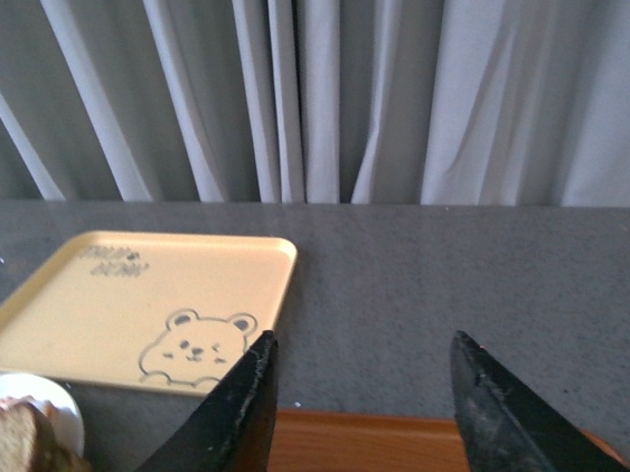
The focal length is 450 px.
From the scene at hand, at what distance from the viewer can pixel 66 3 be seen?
20.21 inches

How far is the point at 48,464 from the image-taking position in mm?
264

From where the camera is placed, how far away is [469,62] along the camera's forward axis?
47.2cm

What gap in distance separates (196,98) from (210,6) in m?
0.110

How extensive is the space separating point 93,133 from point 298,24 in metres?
0.350

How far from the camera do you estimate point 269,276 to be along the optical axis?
50.5 cm

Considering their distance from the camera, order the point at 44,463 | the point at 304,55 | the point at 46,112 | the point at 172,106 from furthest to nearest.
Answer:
1. the point at 46,112
2. the point at 172,106
3. the point at 304,55
4. the point at 44,463

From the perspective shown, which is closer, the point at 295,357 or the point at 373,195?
the point at 295,357

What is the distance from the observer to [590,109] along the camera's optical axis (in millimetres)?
502

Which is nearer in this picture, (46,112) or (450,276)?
(450,276)

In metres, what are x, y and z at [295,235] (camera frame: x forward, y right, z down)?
(0.570, -0.024, -0.001)

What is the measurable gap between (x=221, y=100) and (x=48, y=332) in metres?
0.344

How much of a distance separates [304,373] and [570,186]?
42.0 centimetres

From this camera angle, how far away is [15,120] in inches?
24.73

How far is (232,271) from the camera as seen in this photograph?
519 millimetres

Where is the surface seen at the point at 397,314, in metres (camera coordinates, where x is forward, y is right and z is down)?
(0.439, 0.082, 0.078)

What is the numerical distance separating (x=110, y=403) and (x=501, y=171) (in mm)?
503

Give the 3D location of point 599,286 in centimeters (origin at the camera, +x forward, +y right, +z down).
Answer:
(44.8, 29.4, 5.3)

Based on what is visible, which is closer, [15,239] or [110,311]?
[110,311]

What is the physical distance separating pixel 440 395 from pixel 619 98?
38.1 centimetres

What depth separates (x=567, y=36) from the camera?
469 millimetres

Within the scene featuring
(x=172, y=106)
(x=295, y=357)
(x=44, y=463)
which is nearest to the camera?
(x=44, y=463)

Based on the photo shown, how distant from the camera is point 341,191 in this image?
632 mm
